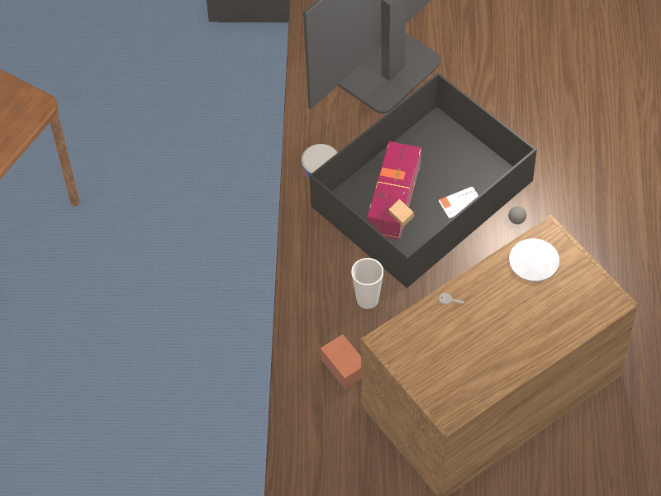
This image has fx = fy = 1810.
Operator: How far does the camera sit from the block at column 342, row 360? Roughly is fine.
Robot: 3.8 m
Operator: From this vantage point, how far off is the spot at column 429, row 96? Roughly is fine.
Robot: 4.1 m
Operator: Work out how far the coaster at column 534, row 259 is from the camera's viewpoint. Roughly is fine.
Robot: 3.6 m
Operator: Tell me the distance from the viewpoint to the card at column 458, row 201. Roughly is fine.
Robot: 4.0 m
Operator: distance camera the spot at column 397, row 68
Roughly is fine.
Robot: 4.2 m
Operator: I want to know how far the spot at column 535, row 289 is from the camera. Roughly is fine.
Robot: 3.6 m
